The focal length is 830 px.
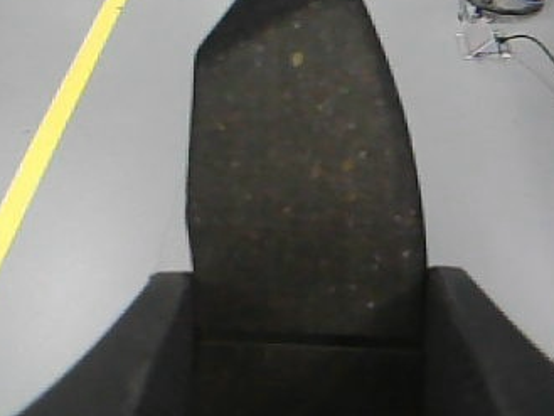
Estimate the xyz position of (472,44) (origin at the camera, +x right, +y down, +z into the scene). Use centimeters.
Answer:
(46.2, -38.4, 192.8)

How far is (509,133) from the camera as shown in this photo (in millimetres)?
1695

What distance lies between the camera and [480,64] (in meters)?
1.87

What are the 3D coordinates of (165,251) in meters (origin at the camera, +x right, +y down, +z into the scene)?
(-0.196, 0.077, 1.502)

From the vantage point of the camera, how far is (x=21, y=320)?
141.5cm

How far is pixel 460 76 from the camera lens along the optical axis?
72.71 inches

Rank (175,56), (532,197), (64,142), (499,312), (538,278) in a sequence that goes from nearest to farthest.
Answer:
(499,312)
(538,278)
(532,197)
(64,142)
(175,56)

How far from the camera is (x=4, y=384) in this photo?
1329mm

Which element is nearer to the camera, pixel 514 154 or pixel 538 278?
pixel 538 278

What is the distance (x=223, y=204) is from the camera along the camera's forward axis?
0.12 m

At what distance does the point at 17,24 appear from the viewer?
2.09 metres

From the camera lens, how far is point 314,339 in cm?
12.3

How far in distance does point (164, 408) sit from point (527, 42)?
1965 millimetres

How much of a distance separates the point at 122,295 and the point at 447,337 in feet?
4.49

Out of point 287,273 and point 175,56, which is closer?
point 287,273

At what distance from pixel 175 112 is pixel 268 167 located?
170.4 centimetres

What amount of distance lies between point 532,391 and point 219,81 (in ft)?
0.20

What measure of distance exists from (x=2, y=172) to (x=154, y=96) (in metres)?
0.36

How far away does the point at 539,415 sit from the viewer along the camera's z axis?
0.08 m

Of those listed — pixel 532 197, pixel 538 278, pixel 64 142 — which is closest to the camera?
pixel 538 278

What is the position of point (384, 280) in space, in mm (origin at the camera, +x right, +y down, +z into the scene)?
(16, 10, 122)

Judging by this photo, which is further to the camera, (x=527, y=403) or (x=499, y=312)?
(x=499, y=312)

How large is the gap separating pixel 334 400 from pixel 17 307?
1389 mm
